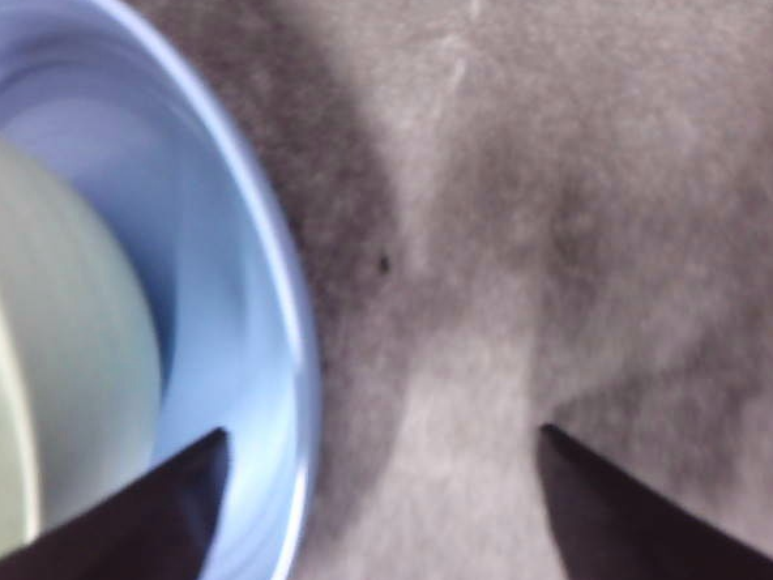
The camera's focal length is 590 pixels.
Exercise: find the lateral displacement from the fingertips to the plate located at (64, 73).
It comes to 3.6 in to the left.
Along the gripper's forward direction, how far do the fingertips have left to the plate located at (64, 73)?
3.1 in forward.
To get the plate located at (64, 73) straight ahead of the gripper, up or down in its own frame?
It's up in the gripper's frame.
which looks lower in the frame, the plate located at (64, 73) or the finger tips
The finger tips are lower in the frame.
